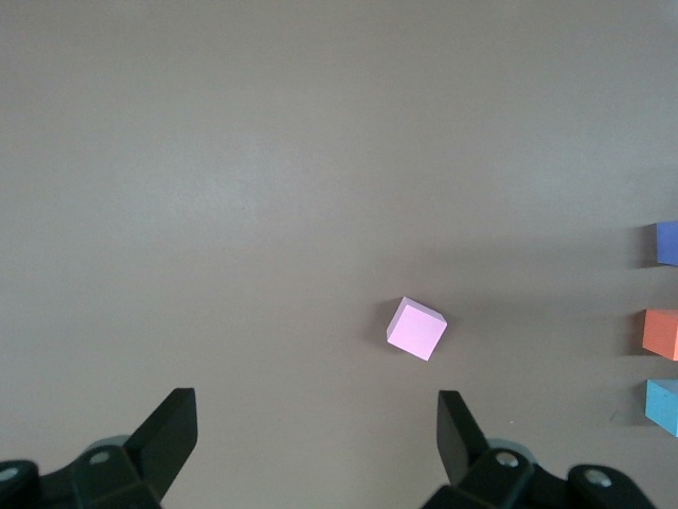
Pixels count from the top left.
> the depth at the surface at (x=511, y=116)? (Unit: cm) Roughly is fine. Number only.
59
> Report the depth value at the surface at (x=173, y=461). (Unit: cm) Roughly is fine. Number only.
13
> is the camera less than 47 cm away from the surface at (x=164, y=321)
No
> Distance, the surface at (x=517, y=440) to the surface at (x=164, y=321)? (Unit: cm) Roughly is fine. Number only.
59
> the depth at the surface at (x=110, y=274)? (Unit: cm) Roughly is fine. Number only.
64
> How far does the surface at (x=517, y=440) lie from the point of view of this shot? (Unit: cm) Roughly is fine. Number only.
64
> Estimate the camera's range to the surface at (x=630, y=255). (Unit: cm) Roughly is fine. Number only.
61
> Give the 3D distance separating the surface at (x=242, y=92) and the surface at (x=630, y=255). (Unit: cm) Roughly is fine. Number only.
63
